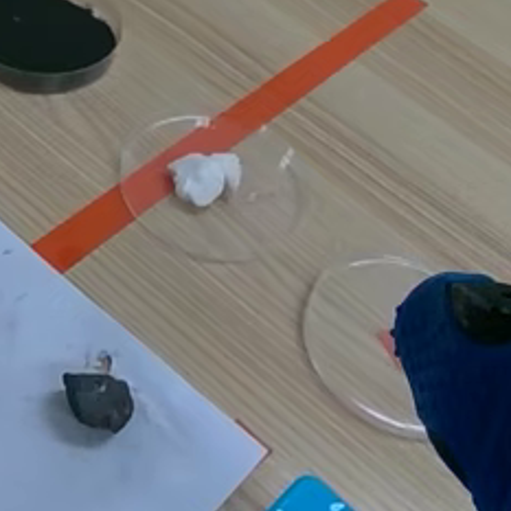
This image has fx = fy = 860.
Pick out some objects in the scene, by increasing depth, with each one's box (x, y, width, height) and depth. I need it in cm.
dark rock: [64, 373, 70, 61]; 32.0 cm
clear petri dish: [303, 257, 129, 182]; 38.7 cm
white cotton ball: [169, 154, 72, 54]; 39.8 cm
clear petri dish: [118, 116, 185, 147]; 41.0 cm

